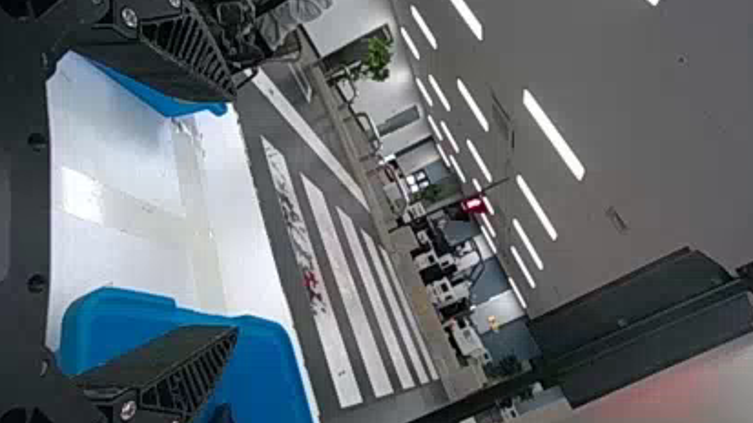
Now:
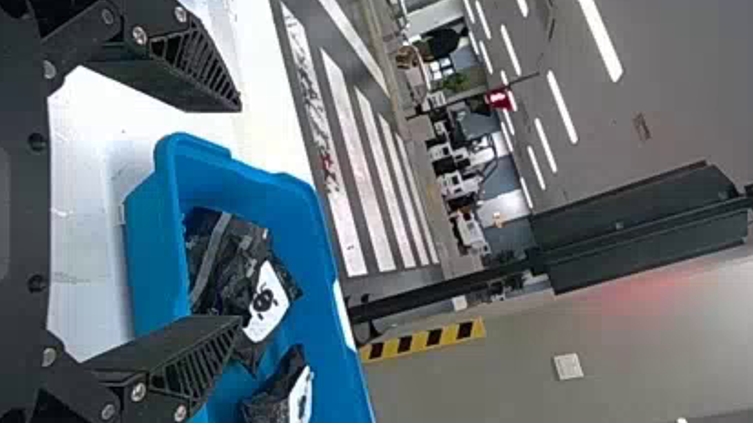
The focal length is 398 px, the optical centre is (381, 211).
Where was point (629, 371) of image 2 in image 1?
out of view
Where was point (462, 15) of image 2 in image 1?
[430, 134]
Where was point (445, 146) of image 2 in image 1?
[430, 254]
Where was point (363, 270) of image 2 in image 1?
[358, 398]
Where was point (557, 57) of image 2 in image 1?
[522, 163]
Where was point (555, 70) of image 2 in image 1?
[522, 174]
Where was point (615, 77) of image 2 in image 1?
[579, 176]
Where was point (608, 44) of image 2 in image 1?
[566, 148]
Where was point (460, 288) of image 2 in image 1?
[467, 412]
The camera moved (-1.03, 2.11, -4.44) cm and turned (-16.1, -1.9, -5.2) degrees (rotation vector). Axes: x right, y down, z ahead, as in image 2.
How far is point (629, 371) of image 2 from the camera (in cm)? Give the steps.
Match in image 1: out of view, so can't triangulate
Depth ≈ 204.9 cm
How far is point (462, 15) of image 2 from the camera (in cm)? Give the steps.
Match in image 1: (430, 134)
Lens distortion: small
Without the rotation = (430, 134) rotated by (16.1, 1.9, 5.2) degrees = (462, 13)
Parallax in y = 13 − 15 = -2 px, too small to triangulate
Depth ≈ 751.1 cm
